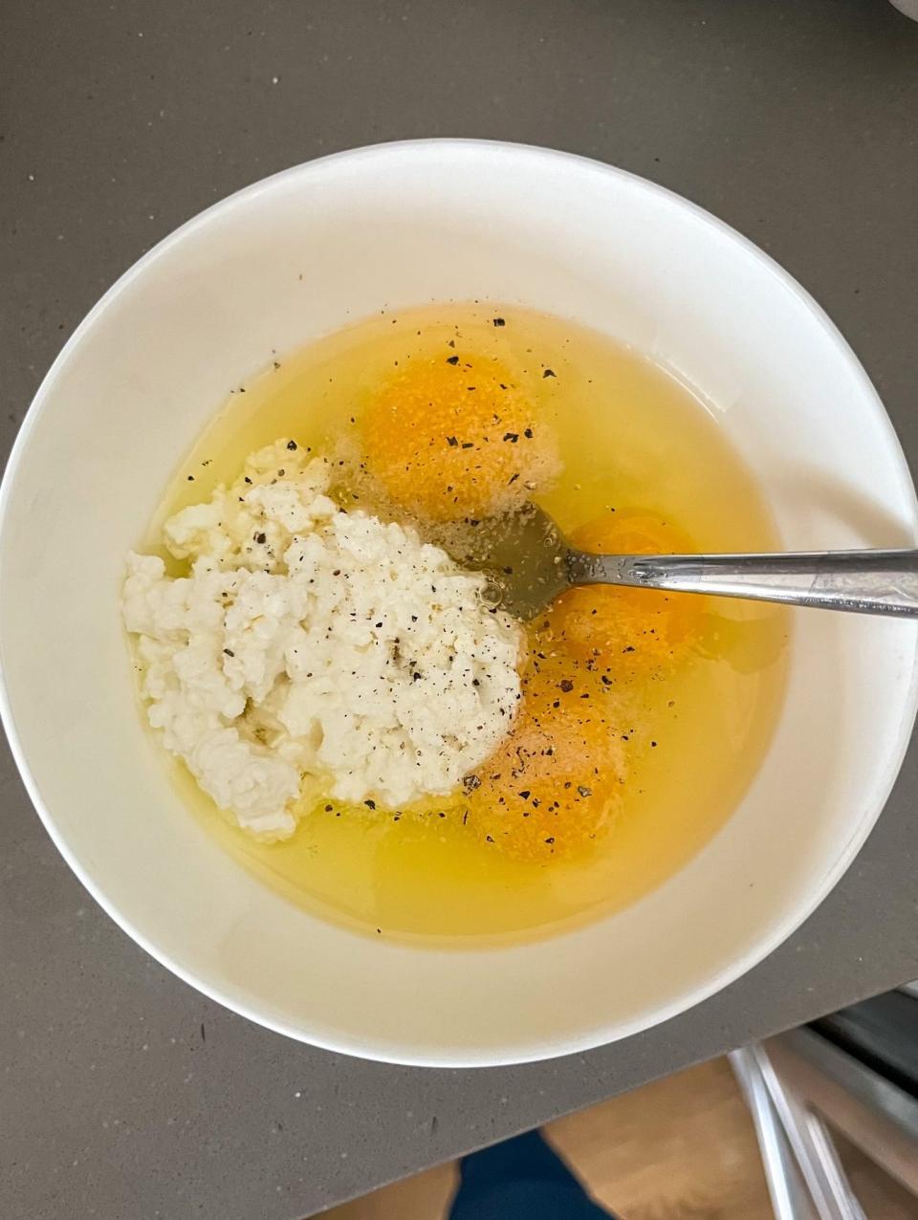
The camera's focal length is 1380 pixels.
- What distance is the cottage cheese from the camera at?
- 25.6 centimetres
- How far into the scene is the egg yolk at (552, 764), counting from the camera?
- 26.9 centimetres
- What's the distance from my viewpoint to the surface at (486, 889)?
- 26.9 centimetres
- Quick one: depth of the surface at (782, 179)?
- 27.1 centimetres
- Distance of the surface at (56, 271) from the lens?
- 27.0 centimetres
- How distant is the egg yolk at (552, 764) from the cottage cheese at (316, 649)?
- 5.2 centimetres
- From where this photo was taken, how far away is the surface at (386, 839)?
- 27.1 centimetres
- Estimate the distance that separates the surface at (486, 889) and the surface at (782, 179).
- 15.1 centimetres
